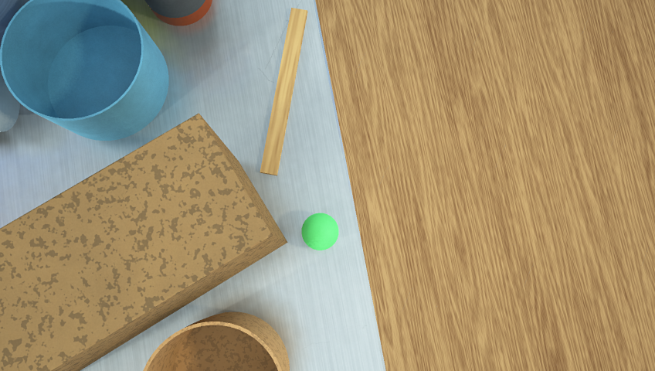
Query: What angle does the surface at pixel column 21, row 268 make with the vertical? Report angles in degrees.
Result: 90°.
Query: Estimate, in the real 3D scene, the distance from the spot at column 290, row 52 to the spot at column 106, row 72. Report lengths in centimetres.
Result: 15.4 cm.
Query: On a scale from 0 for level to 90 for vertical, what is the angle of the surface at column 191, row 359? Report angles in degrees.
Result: 0°.
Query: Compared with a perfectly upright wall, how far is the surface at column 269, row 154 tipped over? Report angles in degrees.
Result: 90°.
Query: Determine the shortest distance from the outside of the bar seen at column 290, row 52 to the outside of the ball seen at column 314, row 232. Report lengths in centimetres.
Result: 4.5 cm.
